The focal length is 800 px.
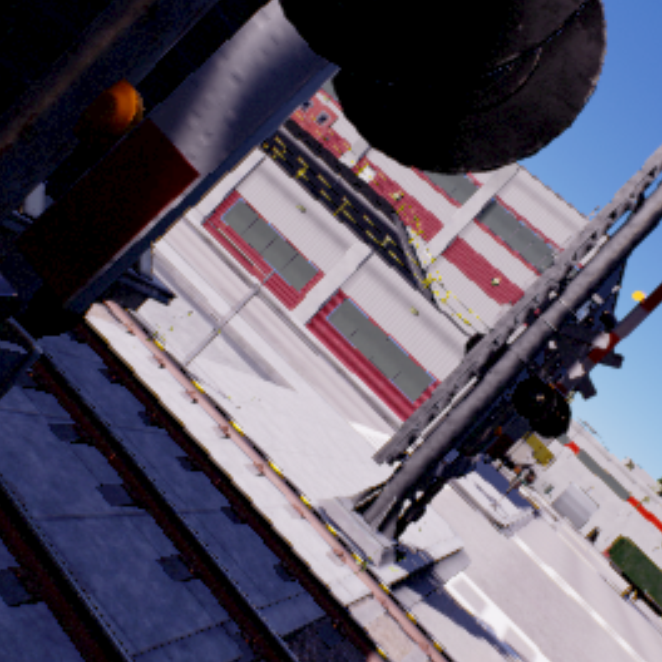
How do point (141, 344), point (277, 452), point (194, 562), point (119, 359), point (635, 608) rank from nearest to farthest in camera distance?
point (194, 562) < point (119, 359) < point (141, 344) < point (277, 452) < point (635, 608)

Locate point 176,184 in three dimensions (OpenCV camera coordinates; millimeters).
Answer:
(-367, -365, 2001)

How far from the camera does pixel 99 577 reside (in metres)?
6.06

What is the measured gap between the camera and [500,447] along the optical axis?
13.6 metres

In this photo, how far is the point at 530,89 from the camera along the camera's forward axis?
206 cm

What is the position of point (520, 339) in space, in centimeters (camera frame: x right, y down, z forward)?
(301, 12, 1235)

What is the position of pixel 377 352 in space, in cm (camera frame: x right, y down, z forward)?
(239, 93, 3826)

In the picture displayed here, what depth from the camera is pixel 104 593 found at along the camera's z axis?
594 centimetres

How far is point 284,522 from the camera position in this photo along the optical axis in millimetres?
10477

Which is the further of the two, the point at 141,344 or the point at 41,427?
the point at 141,344

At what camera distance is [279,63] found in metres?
1.99

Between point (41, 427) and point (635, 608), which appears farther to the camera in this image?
point (635, 608)

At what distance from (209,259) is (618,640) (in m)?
22.8

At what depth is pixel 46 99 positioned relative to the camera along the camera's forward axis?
2.09 meters

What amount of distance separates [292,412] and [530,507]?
46953 mm

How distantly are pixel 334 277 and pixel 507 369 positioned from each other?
27305 millimetres

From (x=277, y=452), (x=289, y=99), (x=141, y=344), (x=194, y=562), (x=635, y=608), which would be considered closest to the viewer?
(x=289, y=99)

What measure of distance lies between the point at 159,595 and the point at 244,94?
209 inches

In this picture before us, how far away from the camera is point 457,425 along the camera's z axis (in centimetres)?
1235

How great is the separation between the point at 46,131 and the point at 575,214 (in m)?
45.5

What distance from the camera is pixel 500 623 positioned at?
17.1 metres

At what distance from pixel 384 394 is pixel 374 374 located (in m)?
1.07

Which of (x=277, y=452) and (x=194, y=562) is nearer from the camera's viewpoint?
(x=194, y=562)
